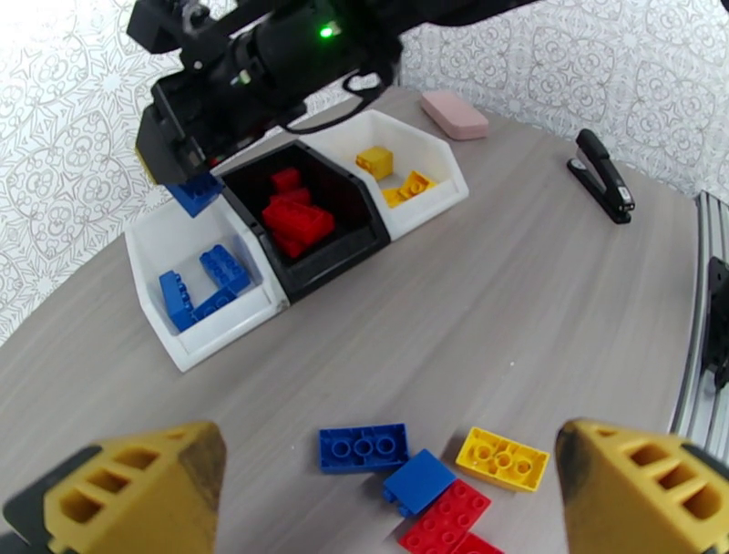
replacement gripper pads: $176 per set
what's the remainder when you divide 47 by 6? The remainder is 5, since 6 times 7 is 42.
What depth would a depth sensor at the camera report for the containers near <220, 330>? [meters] It's about 0.303 m away.
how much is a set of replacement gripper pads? $176
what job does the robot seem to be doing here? It looks like it's sorting toy bricks into bins by colour.
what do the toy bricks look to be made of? hard, shiny plastic
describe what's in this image A black robot arm is over a row of white and black bins holding building bricks, with more bricks, a stapler and a pink block on a greyish tabletop.
